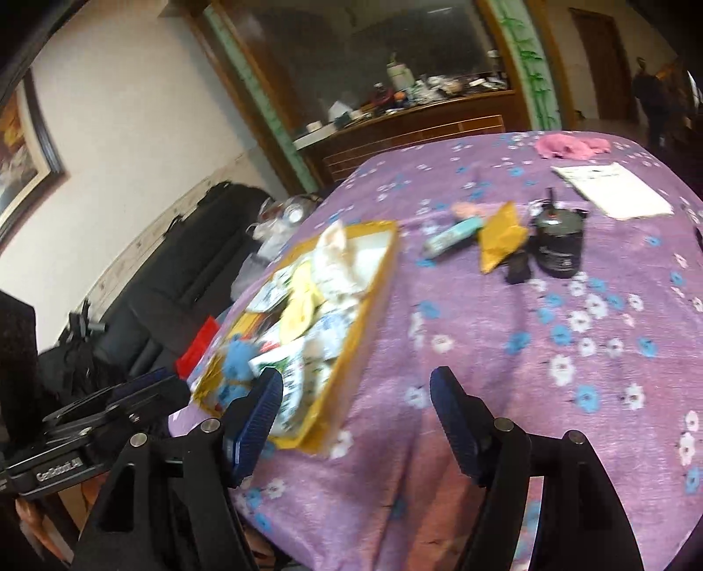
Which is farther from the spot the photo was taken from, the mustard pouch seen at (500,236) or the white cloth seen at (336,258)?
The white cloth
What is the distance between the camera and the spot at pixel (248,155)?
61.1 inches
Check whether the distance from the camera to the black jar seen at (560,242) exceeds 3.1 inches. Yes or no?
Yes
